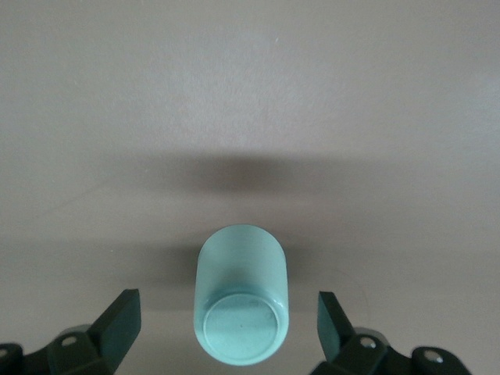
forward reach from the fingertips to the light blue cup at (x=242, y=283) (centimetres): 0.9
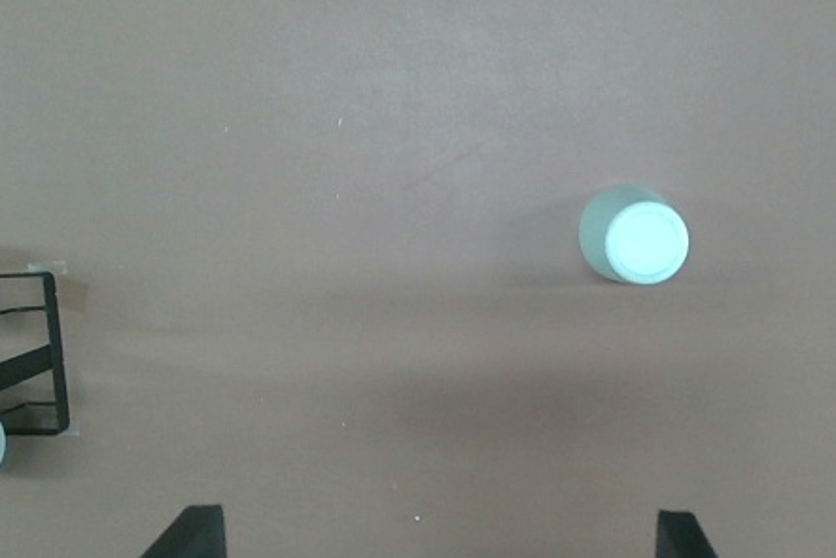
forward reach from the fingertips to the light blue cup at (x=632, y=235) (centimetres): 33.0
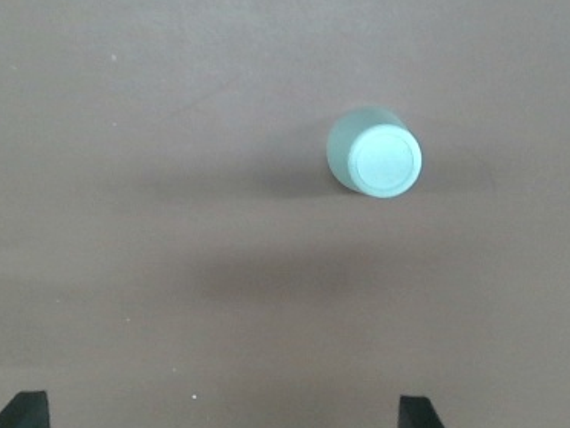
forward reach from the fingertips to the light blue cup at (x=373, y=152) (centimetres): 28.8
